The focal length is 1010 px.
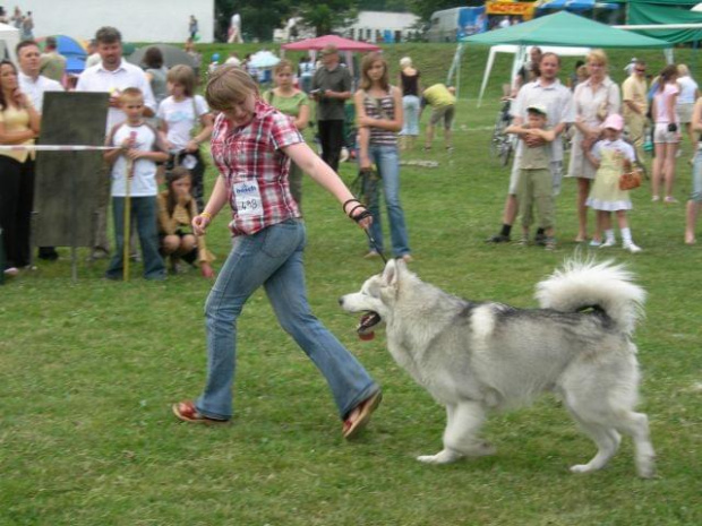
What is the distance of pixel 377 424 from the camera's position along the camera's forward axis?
5.74 metres

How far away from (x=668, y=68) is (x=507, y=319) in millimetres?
12177

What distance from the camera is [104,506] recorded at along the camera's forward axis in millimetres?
4512

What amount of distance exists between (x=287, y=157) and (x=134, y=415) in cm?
180

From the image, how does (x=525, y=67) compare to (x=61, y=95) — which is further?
(x=525, y=67)

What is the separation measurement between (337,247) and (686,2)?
746 inches

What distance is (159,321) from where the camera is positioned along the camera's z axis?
796 centimetres

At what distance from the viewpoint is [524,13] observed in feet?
146

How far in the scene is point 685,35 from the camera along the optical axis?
23469 millimetres

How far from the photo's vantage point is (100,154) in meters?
8.98

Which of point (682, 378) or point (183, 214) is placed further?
point (183, 214)

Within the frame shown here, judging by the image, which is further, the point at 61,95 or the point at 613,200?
the point at 613,200

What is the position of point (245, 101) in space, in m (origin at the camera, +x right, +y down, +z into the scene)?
(-0.53, -0.80, 4.99)

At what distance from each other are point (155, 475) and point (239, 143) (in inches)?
66.9

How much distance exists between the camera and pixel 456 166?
61.9 feet

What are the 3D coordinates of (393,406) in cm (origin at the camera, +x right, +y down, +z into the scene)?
(26, 87, 605)

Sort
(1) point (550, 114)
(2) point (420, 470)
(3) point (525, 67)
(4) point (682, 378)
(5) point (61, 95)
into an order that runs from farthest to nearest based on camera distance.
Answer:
1. (3) point (525, 67)
2. (1) point (550, 114)
3. (5) point (61, 95)
4. (4) point (682, 378)
5. (2) point (420, 470)

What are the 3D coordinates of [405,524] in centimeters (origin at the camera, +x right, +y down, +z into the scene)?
(24, 114, 439)

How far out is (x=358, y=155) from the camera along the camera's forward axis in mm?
10352

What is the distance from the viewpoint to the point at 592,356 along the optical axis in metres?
4.80

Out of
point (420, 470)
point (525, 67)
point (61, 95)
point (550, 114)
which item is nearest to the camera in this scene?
point (420, 470)

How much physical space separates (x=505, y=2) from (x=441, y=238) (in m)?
34.9

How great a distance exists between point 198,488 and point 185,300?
4.10 metres
